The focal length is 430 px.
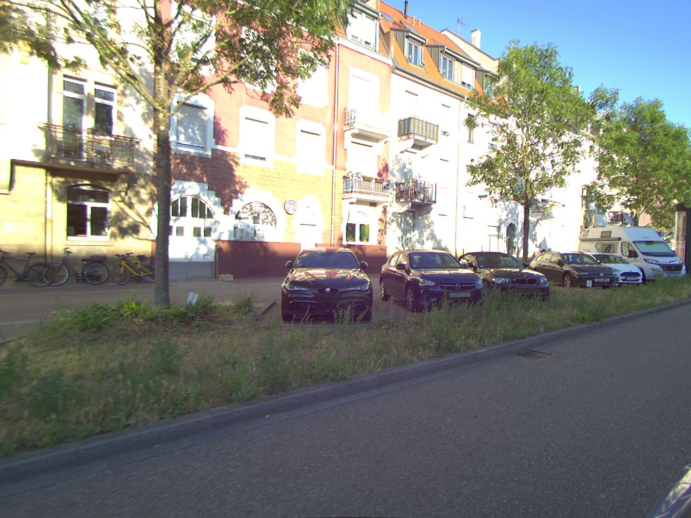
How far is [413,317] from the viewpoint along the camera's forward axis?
790 centimetres

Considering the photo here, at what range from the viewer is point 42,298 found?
11082 millimetres

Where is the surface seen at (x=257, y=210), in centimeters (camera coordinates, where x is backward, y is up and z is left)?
(-1869, 204, 383)

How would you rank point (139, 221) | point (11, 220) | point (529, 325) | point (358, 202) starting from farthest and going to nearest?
point (358, 202) → point (139, 221) → point (11, 220) → point (529, 325)

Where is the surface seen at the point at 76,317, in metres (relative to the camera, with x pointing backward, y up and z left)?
(-6.82, -0.88, 4.21)

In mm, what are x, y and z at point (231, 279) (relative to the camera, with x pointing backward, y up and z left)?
(-16829, -778, 4429)

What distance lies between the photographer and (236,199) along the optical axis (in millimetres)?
17832

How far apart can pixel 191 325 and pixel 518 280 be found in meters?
8.00

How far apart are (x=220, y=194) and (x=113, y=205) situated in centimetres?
386

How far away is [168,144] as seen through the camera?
7.74 m

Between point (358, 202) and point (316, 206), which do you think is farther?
point (358, 202)

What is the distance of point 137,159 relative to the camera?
15435 millimetres

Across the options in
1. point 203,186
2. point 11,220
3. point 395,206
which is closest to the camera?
point 11,220

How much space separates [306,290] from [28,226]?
10595mm

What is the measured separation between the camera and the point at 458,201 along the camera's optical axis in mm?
27031

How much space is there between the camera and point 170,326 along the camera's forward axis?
269 inches

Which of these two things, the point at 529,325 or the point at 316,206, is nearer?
the point at 529,325

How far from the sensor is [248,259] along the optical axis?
59.6 ft

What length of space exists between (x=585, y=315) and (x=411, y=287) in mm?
3746

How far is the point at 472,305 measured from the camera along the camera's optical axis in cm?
818

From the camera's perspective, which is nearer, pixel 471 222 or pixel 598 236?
pixel 598 236

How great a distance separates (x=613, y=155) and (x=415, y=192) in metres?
11.1

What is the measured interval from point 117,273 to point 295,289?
9.45 meters
